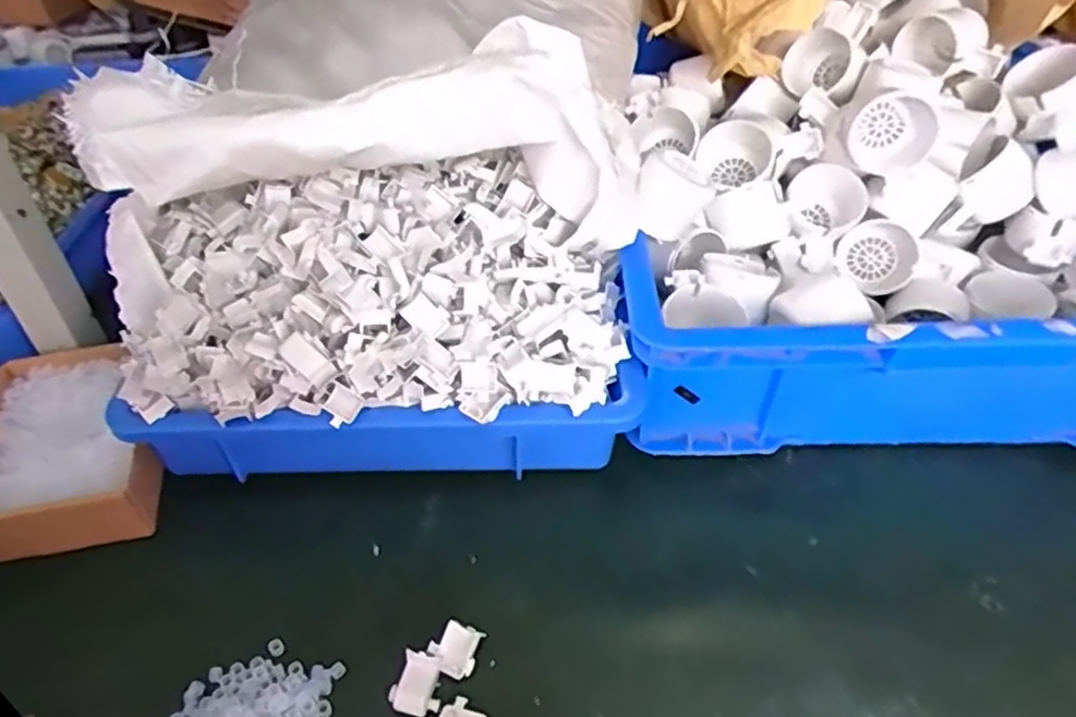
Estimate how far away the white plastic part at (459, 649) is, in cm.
44.3
